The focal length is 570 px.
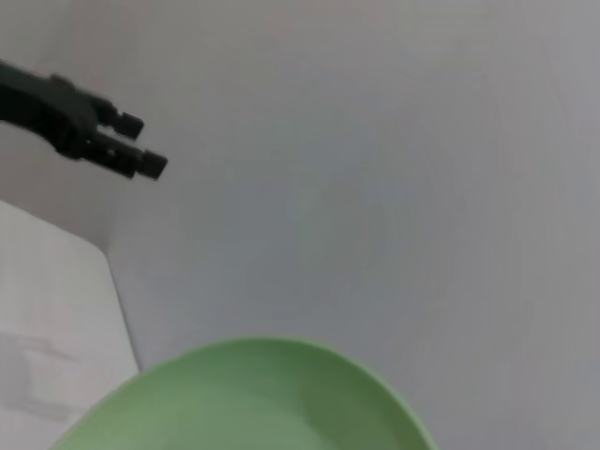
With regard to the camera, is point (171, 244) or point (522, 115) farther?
point (171, 244)

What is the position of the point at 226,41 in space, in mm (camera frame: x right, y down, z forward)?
(-117, -269, 832)

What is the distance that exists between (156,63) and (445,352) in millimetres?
674

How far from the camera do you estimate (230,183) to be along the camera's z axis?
2.414 feet

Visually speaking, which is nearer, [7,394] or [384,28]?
[7,394]

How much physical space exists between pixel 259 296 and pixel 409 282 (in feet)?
0.588

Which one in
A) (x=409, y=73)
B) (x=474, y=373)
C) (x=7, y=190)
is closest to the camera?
(x=474, y=373)

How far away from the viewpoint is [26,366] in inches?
22.62

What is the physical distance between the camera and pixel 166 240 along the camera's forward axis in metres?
0.776

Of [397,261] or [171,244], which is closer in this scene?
[397,261]

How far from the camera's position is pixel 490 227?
0.504 meters

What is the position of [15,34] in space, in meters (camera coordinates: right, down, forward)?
(-0.510, -0.337, 1.004)

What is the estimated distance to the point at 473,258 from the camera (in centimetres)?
50.1

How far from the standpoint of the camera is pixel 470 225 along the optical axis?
1.692 feet

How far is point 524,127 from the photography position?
1.712 ft

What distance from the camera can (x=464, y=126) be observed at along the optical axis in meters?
0.557

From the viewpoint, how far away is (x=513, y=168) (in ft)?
1.684

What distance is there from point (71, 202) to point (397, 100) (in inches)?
24.71

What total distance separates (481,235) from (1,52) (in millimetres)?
920

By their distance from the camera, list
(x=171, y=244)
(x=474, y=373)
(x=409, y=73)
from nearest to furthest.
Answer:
(x=474, y=373), (x=409, y=73), (x=171, y=244)

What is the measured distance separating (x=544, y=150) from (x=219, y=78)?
0.482 m

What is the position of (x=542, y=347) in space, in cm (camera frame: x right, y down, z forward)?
(18.2, 9.3, 44.2)

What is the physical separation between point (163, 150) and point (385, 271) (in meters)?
0.454
